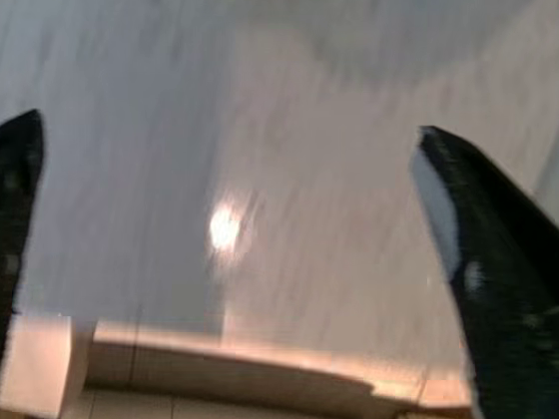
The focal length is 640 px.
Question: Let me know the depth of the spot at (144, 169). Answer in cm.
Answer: 15.9 centimeters.

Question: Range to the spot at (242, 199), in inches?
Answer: 6.6 inches.

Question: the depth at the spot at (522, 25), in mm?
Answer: 158 millimeters.

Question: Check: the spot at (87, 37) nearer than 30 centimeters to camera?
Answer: Yes.

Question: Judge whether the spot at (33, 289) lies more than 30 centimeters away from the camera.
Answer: No.

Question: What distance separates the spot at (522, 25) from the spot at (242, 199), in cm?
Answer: 7.9 centimeters.

